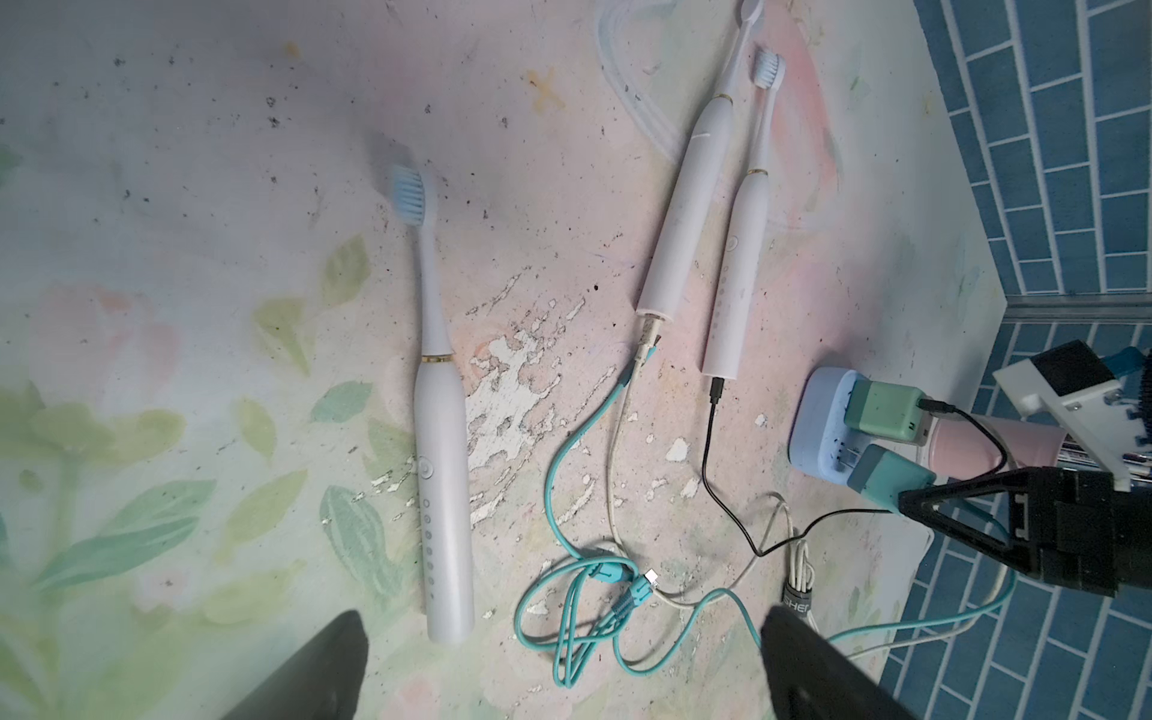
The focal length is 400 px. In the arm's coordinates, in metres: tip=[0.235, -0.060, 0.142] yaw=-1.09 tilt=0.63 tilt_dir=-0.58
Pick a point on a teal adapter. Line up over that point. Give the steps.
Teal adapter: pixel (891, 480)
Spot straight below the gripper: (434, 464)
Error right in the image ~ 0.335 m
Error up in the image ~ -0.060 m
Image right, in the arm's axes = (cos(yaw), sin(yaw)) = (cos(-1.09), sin(-1.09)) = (0.462, -0.887)
Image up, in the arm's axes = (-sin(yaw), cos(yaw)) = (0.887, 0.462)
Move = error right * image right + error up * image up = 0.335 * (0.462, -0.887) + (-0.060) * (0.887, 0.462) = (0.102, -0.325) m
New position = tip + move = (0.235, -0.060) + (0.102, -0.325) = (0.337, -0.385) m
Length of the move = sqrt(0.102**2 + (-0.325)**2) = 0.341 m
Lined up already (within 0.02 m)? 0.341 >= 0.02, so no
